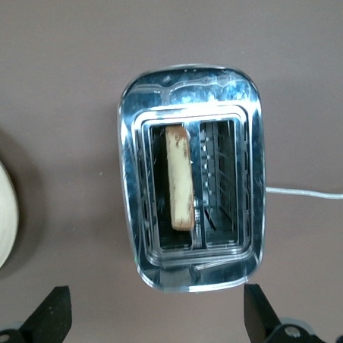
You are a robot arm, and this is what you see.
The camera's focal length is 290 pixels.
Question: How far apart are the fingertips and the toast at (181, 178)?
Answer: About 13.5 cm.

Question: side-to-side offset of the toaster at (190, 91) from fingertips
Answer: Right by 2.6 cm.

Question: What forward distance along the tool axis separates the fingertips from the toaster at (190, 91)?
Answer: About 14.8 cm.

Question: In the gripper's own coordinates, how far up or down is the toaster at (190, 91) from its approach axis?
Answer: Up by 13.6 cm.

